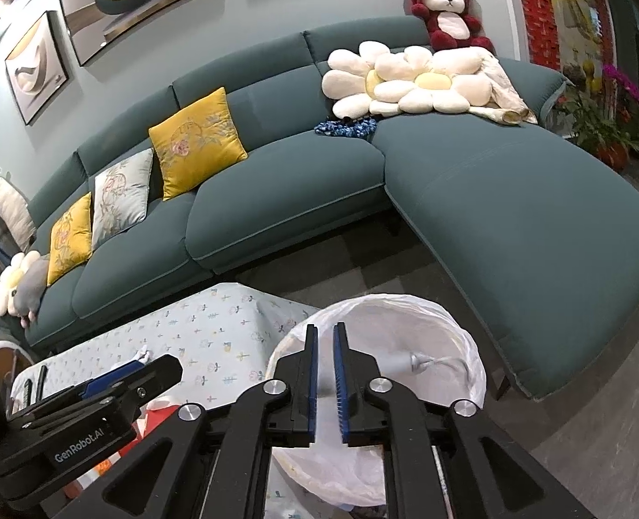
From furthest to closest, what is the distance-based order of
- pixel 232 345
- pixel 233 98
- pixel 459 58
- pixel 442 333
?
pixel 233 98
pixel 459 58
pixel 232 345
pixel 442 333

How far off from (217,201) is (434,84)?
1010 millimetres

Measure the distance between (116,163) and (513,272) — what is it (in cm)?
165.9

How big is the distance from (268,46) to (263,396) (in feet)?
4.838

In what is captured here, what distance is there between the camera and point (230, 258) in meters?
0.874

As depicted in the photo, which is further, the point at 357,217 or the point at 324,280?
the point at 324,280

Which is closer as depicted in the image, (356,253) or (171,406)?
(171,406)

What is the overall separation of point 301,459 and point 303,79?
1392 millimetres

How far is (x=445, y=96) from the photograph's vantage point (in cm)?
86.7

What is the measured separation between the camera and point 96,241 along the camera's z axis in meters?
1.004

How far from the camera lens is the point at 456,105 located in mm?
831

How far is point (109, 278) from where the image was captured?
830 millimetres

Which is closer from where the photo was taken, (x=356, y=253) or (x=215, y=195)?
(x=215, y=195)

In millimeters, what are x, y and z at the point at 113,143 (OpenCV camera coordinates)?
(-1120, -636, 1076)

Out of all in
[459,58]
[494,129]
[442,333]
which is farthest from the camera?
[459,58]

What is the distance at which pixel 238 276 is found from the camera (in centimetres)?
116.8

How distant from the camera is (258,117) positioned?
3.658 ft

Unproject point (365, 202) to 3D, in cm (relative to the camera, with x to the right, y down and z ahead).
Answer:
(14.9, -18.5, 86.3)

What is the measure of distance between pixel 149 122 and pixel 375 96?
1123 mm

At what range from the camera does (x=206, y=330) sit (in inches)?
16.78

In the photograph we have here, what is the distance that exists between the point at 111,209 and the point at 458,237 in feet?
4.351

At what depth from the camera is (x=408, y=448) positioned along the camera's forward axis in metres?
0.051

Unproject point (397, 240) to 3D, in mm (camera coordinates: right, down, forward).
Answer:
(312, -77, 1074)
